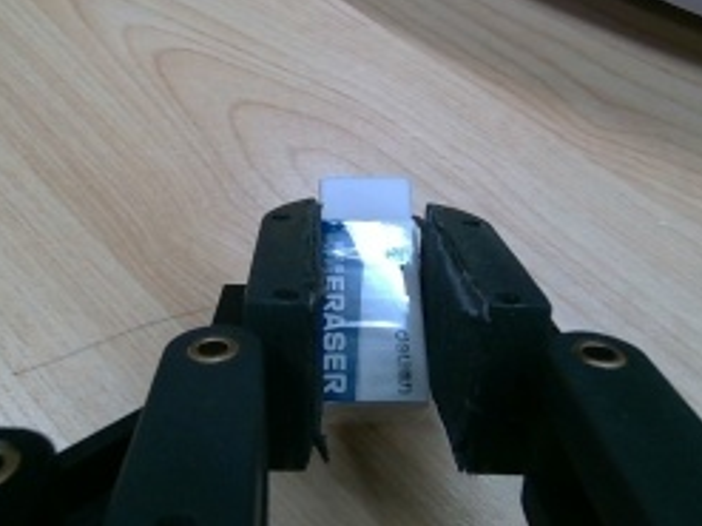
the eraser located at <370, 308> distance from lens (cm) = 9.0
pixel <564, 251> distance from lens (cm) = 13.1
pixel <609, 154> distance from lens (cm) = 14.4
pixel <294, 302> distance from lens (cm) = 7.3
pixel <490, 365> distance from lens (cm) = 7.4
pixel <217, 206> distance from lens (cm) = 13.5
